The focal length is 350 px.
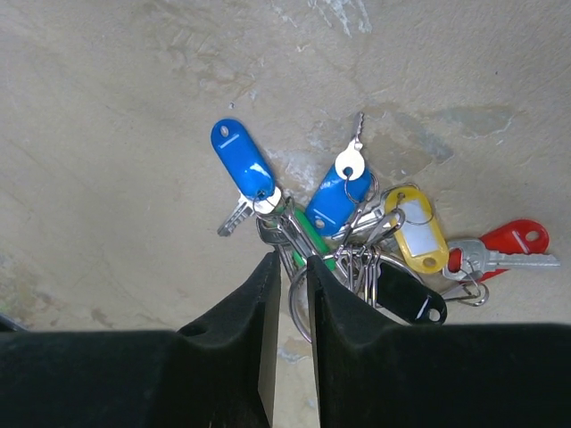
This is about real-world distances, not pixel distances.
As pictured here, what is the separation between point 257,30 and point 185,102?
0.181ft

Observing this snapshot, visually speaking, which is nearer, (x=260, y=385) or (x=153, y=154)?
(x=260, y=385)

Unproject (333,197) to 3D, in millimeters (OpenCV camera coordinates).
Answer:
(22, -11, 186)

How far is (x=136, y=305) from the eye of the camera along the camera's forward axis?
0.270 m

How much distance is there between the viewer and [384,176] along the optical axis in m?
0.177

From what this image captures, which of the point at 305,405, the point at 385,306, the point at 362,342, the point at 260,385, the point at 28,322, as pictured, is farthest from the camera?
the point at 28,322

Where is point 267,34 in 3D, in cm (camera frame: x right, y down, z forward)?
(-1.2, -8.8, 16.5)

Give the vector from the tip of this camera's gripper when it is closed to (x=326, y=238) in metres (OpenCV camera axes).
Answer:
(0.021, -0.004, 0.051)

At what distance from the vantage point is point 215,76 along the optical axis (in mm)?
181

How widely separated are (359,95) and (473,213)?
0.264ft

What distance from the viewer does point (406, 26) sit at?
14.9 centimetres

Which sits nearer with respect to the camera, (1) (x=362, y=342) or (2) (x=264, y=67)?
(1) (x=362, y=342)

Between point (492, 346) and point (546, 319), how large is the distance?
0.196 m

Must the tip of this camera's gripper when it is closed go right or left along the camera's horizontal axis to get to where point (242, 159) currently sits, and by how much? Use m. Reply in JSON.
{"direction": "left", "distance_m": 0.026}

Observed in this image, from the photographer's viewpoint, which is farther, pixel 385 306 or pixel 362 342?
pixel 385 306

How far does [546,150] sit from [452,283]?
3.15 inches

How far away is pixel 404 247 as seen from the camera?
0.608ft

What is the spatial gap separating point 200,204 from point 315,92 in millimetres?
97

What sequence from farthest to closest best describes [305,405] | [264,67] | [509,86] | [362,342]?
[305,405] > [264,67] > [509,86] > [362,342]

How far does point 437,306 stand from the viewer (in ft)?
0.593

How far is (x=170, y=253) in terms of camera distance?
0.783ft

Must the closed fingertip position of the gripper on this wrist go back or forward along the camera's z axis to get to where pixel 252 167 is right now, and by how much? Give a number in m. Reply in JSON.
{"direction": "forward", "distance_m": 0.042}

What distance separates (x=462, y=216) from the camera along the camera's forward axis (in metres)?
0.175

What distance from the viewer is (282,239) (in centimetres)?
20.7

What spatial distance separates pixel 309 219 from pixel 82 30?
16.3cm

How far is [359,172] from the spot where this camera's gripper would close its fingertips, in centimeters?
5.8

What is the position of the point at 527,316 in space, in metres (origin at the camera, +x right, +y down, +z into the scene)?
(0.127, 0.052, 0.186)
